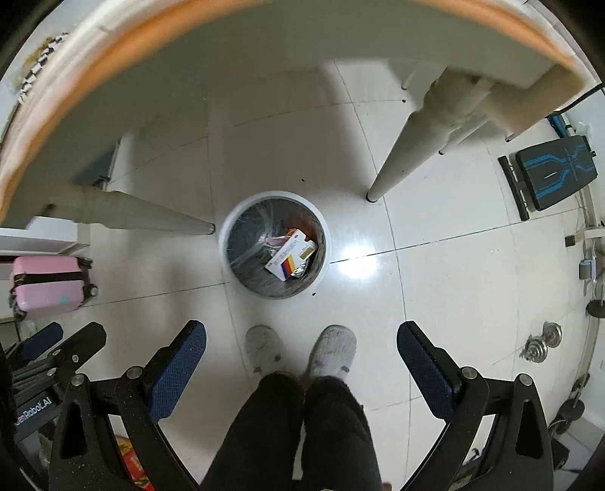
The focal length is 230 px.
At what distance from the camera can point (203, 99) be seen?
2.343 feet

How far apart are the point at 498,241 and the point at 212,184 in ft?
3.206

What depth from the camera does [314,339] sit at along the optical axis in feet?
2.083

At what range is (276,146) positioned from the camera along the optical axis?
2.179 ft

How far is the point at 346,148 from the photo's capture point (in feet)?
2.083

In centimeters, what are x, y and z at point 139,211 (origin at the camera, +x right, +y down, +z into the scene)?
(-32.3, -9.2, 37.4)

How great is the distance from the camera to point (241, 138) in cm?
68.2

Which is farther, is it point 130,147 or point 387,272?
point 130,147

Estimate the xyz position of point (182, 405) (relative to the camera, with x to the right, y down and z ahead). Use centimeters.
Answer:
(-48.1, 60.1, 70.6)

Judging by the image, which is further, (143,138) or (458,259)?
(143,138)

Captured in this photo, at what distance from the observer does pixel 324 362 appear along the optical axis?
563 millimetres

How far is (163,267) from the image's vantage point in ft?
2.300

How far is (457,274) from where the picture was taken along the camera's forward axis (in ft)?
1.913

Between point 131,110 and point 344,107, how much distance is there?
1.075 m

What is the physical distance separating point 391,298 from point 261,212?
42.5cm

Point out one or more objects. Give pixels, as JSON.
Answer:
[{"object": "black-blue bench", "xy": [556, 174]}]

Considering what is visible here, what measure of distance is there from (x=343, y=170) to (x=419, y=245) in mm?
307
